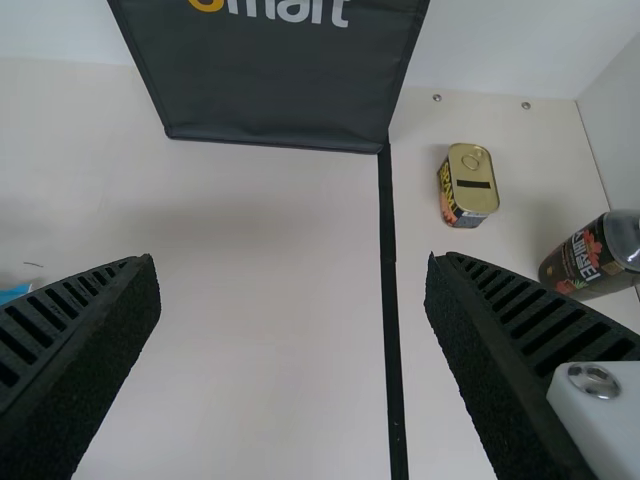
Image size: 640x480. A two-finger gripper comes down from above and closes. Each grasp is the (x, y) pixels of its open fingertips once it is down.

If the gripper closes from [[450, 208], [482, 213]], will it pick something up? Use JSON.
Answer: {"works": false, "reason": "too_narrow"}

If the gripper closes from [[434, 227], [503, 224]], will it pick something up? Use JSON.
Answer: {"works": false, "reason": "slips"}

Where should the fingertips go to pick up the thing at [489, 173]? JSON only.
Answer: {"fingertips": [[432, 192], [495, 219]]}

